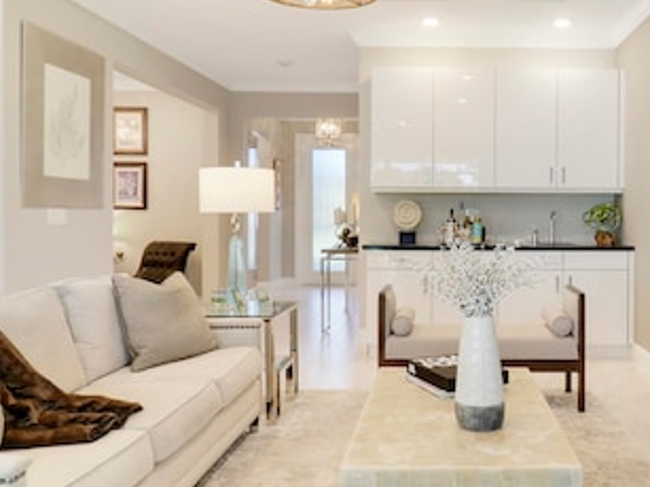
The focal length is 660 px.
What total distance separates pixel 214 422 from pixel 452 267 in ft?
4.30

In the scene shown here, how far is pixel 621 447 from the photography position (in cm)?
302

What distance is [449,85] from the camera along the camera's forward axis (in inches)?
208

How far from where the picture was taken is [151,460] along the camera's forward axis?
2.36 metres

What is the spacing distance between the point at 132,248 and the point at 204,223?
1129mm

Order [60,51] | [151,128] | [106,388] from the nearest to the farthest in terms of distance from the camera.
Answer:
[106,388], [60,51], [151,128]

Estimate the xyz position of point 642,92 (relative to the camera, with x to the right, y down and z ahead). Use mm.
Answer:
(2337, -1120, 4525)

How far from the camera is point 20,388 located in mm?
2441

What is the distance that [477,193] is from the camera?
5644 mm

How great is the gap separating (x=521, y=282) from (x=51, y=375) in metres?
1.79

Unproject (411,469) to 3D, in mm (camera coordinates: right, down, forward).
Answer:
(259, 655, 1926)

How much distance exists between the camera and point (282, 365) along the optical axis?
13.0 feet

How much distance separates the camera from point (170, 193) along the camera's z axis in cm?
836

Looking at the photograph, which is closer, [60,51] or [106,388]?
[106,388]

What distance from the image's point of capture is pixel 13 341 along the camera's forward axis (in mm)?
2634

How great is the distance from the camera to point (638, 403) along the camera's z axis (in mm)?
3751

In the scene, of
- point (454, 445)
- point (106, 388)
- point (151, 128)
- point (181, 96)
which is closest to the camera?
point (454, 445)

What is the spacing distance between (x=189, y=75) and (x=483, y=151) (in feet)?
10.3

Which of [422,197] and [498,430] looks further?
[422,197]

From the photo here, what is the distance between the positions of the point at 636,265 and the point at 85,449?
4.07m

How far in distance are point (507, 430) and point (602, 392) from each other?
2170 millimetres

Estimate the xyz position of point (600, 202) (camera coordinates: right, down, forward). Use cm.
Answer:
(240, -36, 543)

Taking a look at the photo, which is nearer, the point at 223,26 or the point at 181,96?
the point at 223,26
